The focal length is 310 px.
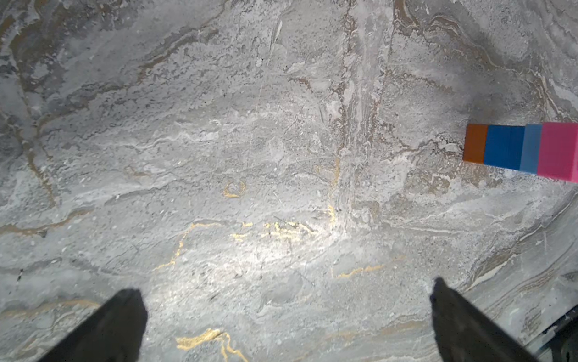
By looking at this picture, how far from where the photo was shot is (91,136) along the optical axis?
0.547 feet

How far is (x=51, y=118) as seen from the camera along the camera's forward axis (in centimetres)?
15.8

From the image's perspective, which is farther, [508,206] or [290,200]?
[508,206]

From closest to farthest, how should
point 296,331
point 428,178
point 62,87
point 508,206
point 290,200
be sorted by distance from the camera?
point 62,87, point 290,200, point 296,331, point 428,178, point 508,206

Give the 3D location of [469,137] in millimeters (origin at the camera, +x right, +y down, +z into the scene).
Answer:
(158, -37, 266)

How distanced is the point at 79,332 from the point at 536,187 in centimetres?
38.4

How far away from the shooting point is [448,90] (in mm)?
254

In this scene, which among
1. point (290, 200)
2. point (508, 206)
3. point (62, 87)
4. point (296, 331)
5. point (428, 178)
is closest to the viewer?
point (62, 87)

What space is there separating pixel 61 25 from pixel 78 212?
0.305 feet

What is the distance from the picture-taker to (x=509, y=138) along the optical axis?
0.233 m

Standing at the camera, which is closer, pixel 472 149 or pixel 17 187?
pixel 17 187

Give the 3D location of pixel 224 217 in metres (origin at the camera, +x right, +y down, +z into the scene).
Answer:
(-0.041, 0.020, 0.203)

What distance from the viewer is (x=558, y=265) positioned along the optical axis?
0.350 metres

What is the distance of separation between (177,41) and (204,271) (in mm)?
133

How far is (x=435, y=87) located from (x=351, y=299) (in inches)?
6.83

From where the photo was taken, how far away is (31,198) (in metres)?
0.163

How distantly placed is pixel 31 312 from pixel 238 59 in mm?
171

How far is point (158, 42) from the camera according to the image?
169mm

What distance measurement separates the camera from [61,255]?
0.173 metres

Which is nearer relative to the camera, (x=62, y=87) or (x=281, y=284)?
(x=62, y=87)

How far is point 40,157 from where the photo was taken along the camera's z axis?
160 millimetres

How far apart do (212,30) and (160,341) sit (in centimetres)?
18.0

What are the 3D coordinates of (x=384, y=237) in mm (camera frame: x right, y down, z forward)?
(76, 40, 254)
